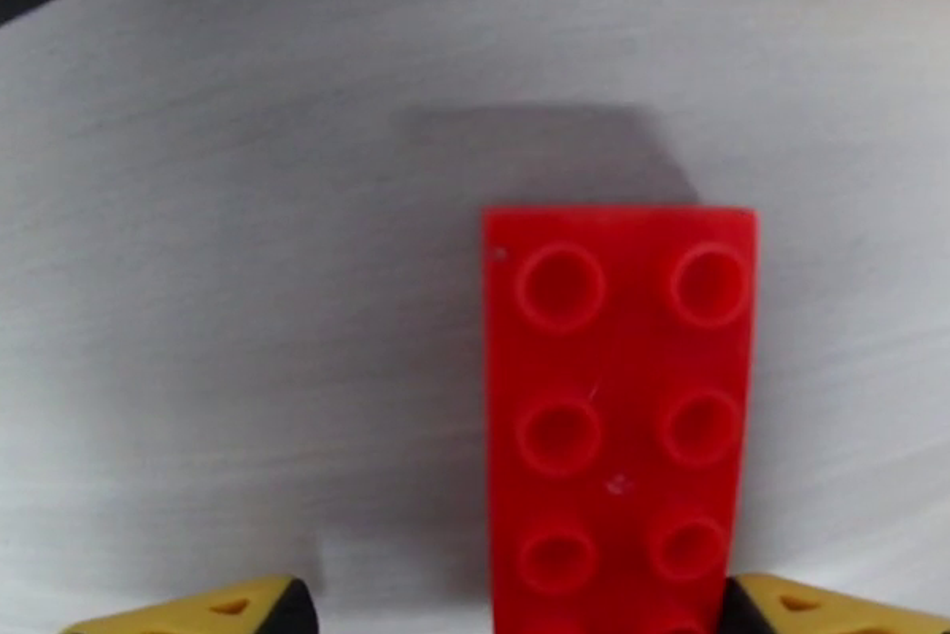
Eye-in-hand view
In this wrist-cam shot, is the red lego at pixel [620, 307] on the left or the right side of the fingers? Answer in a sentence.

Compared with the jaws, the red lego at pixel [620, 307] is off to the right.

How far forward must the end effector still travel before its fingertips draw level with the red lego at pixel [620, 307], in centimetres? Answer in a sentence.

Projected onto the approach axis, the distance from the fingertips to the red lego at pixel [620, 307] comes to 0.6 centimeters.

Using the camera on my hand, how far up or down is the red lego at pixel [620, 307] from where I point, in centimetres? Answer in a sentence.

To line the gripper up with the red lego at pixel [620, 307] in its own frame, it must move 5.0 centimeters up.

